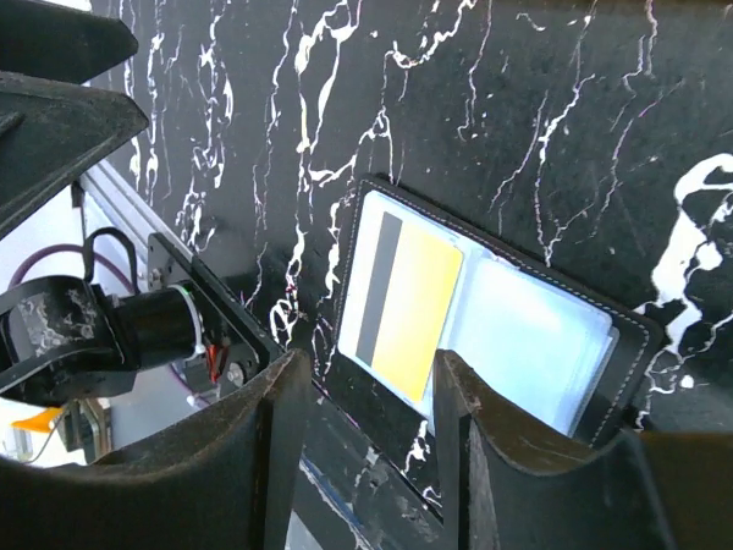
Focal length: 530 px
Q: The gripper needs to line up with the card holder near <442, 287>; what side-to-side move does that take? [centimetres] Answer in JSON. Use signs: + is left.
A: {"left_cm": -3.0}
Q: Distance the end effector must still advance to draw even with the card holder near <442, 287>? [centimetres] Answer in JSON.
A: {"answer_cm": 7.5}
